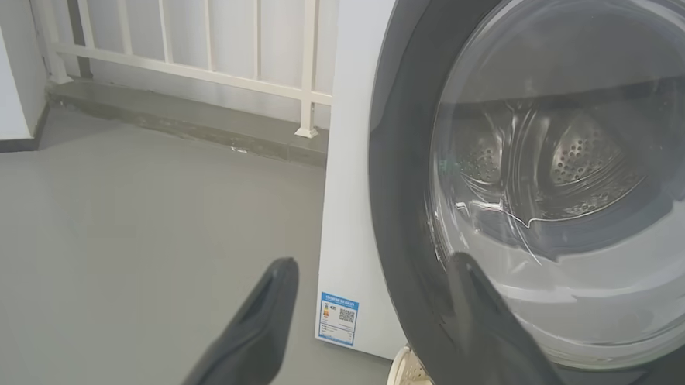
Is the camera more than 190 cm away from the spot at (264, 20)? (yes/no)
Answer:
no
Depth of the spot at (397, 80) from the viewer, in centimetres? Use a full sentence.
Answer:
In this image, the depth of the spot at (397, 80) is roughly 41.9 cm.
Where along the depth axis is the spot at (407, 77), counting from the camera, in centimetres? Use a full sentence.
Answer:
The spot at (407, 77) lies at roughly 41.5 cm from the camera.
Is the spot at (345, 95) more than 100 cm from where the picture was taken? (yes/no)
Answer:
no
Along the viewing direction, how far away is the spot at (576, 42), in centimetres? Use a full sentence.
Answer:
From the viewpoint of this photo, the spot at (576, 42) is 38.4 cm away.
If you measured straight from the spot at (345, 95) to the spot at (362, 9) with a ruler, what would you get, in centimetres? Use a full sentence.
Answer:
The real-world distance between the spot at (345, 95) and the spot at (362, 9) is approximately 9.9 cm.
